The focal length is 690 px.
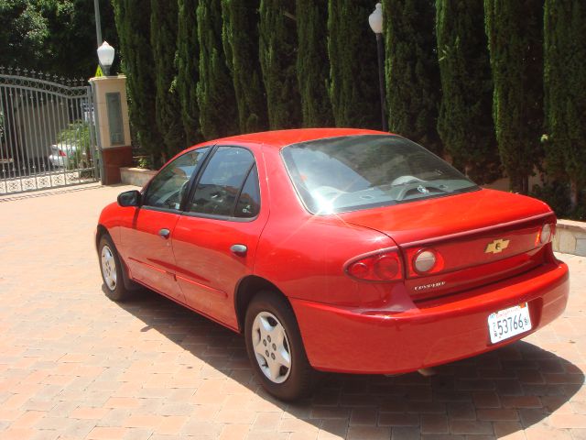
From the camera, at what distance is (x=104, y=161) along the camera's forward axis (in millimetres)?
16797

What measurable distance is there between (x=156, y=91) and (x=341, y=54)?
7621 mm

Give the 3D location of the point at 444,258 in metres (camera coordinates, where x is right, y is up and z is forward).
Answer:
(0.78, -0.20, 3.55)

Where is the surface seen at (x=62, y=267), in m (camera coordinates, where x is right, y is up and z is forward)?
(-2.74, -0.56, 8.16)

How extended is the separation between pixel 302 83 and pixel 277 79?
2.99ft

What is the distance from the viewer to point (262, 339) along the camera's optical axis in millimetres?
4133

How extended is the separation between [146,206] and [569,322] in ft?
11.3

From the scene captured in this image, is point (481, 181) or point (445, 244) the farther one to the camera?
point (481, 181)

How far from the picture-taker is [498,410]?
3852 millimetres

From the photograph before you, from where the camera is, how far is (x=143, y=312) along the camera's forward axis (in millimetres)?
6176

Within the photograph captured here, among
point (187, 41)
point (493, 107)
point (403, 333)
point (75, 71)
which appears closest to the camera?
point (403, 333)

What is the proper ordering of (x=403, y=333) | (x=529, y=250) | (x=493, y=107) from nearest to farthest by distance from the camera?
(x=403, y=333), (x=529, y=250), (x=493, y=107)

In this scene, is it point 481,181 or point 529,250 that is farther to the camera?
point 481,181

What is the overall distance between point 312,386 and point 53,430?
1522mm

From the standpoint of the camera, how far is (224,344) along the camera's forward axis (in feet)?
17.2

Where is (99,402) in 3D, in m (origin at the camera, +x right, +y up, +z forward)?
(-1.21, -1.14, 4.29)

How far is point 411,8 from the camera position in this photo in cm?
885

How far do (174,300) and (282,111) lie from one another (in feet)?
22.5

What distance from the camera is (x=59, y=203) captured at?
46.4 ft

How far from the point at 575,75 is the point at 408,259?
4649mm

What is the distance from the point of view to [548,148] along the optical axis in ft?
24.8

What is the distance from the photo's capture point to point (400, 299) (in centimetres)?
344

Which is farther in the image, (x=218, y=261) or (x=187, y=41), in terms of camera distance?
(x=187, y=41)
